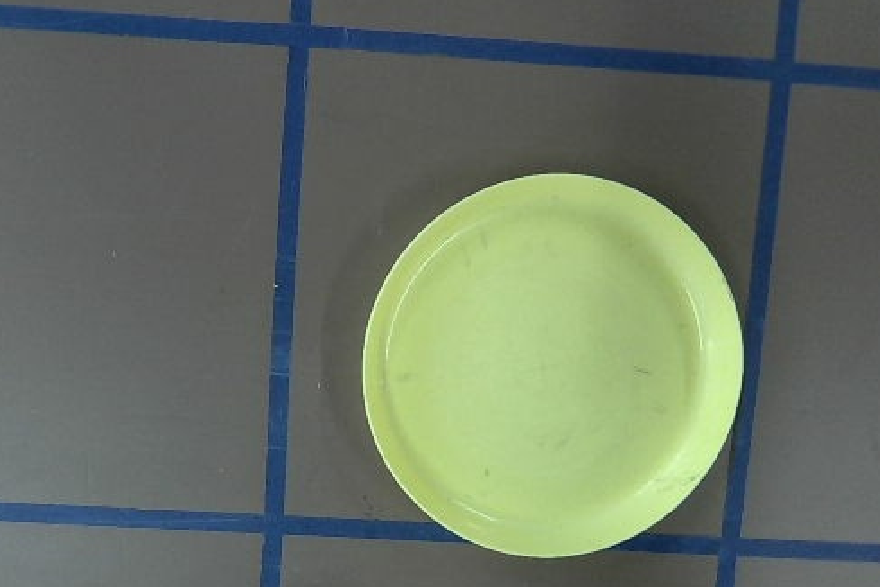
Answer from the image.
Not the length, the width: how wide is the plate at x=552, y=361? Use a full sentence.
The real width of the plate at x=552, y=361 is roughly 188 millimetres.

